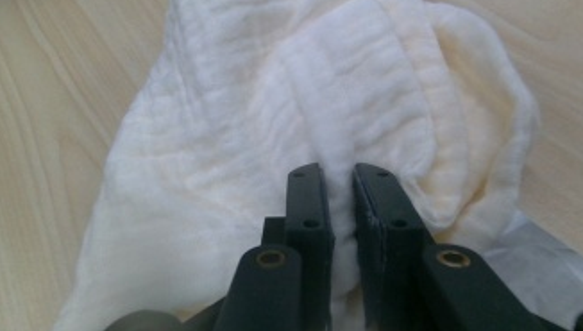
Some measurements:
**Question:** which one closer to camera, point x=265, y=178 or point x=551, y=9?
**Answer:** point x=265, y=178

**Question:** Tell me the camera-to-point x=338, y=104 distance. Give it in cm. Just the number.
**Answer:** 12.3

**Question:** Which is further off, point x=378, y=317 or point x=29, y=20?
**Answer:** point x=29, y=20

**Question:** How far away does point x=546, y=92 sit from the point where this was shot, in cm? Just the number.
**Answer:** 12.2

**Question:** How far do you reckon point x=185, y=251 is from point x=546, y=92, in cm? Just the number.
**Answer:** 12.1

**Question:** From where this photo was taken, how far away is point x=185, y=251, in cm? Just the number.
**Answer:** 10.6

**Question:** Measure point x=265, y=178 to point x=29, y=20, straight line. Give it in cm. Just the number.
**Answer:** 17.9

